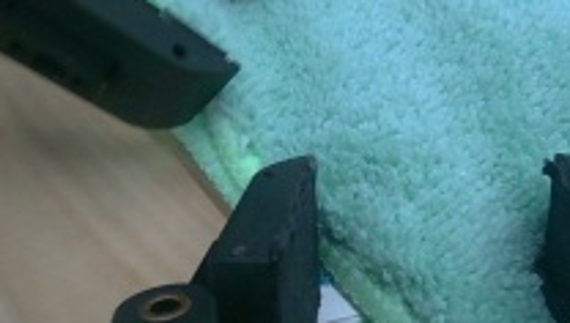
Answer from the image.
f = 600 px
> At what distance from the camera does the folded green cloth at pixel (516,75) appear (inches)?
about 4 inches
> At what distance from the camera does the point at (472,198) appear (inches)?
about 4 inches
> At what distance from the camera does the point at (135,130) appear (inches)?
about 6 inches
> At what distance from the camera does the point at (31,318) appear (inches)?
about 5 inches
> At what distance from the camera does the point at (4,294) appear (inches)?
about 5 inches
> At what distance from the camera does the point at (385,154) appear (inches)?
about 4 inches
